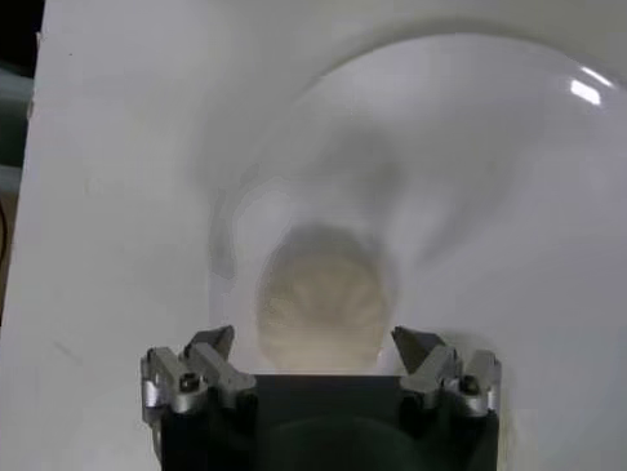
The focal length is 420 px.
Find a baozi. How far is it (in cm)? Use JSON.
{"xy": [320, 306], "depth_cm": 27.7}
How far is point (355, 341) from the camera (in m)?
0.28
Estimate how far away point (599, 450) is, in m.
0.28
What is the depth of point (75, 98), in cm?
28.3
